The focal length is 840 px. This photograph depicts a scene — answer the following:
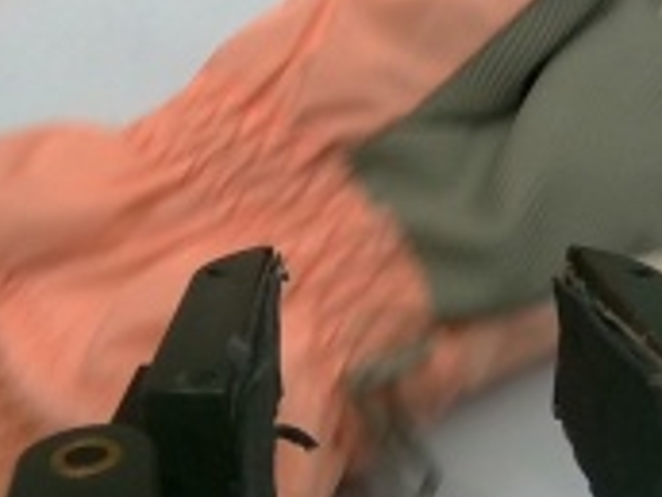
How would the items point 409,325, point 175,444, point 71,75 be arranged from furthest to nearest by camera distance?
1. point 71,75
2. point 409,325
3. point 175,444

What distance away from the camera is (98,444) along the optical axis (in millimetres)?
70

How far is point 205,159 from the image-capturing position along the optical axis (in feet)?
0.580

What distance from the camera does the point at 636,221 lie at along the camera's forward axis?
6.47 inches

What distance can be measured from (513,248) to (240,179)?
0.058 metres

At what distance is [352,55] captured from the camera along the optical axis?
0.176 meters

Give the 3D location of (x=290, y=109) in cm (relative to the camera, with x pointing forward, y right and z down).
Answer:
(17.7, -0.8, -2.9)

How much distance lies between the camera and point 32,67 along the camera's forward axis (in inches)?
8.57

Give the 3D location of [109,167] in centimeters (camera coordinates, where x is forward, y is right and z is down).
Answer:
(17.6, -4.6, -1.7)

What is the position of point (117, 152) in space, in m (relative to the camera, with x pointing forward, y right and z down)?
(0.178, -0.045, -0.020)

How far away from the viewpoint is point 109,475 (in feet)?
0.218

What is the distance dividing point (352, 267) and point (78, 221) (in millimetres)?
56

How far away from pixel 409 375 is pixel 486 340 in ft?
0.055

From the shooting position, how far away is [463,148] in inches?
6.93

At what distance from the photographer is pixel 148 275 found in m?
0.169

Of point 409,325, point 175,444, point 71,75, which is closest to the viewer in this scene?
point 175,444

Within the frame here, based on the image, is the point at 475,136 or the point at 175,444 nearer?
the point at 175,444

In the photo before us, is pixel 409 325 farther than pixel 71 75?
No

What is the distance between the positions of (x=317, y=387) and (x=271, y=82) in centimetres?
6.8

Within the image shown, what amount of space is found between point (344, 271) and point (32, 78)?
106 millimetres

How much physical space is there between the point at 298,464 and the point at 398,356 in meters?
0.029

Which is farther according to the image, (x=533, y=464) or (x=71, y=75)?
(x=71, y=75)

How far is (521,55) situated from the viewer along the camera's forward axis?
0.587ft
